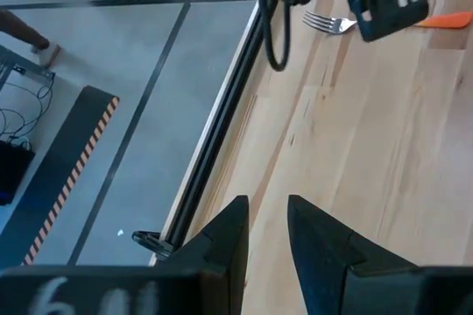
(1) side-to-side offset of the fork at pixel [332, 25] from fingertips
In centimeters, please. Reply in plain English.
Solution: Just about 11.7 cm to the right.
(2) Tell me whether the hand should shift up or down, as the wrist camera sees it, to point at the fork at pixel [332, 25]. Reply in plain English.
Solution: The answer is up.
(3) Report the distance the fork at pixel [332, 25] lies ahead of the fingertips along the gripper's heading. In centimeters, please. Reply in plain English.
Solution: Roughly 36.3 cm.
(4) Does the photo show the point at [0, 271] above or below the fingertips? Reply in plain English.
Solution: The point at [0, 271] appears below the fingertips in the photo.
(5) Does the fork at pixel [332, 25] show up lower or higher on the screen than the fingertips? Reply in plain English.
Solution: In the 2D image, the fork at pixel [332, 25] appears higher than the fingertips.
